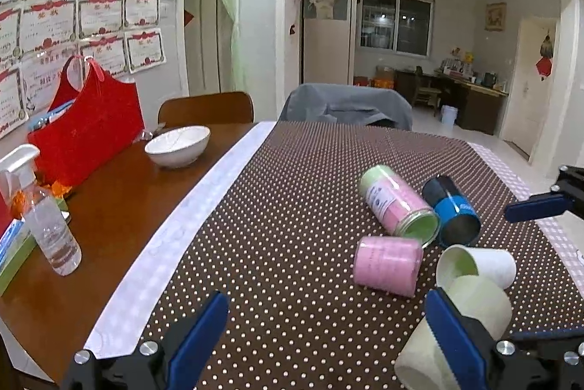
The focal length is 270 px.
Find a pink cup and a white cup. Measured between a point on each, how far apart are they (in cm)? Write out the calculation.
Pink cup: at (386, 263), depth ≈ 26.1 cm
White cup: at (458, 261), depth ≈ 27.5 cm
Difference in the image plane ≈ 9.1 cm
Depth difference = 27.5 - 26.1 = 1.4 cm
Distance = sqrt(difference in the image plane^2 + depth difference^2) = sqrt(9.1^2 + 1.4^2) = 9.2 cm
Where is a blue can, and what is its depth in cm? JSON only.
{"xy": [460, 224], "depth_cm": 32.7}
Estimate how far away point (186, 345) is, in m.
0.073
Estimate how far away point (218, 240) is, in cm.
34.8
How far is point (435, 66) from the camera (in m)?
4.160
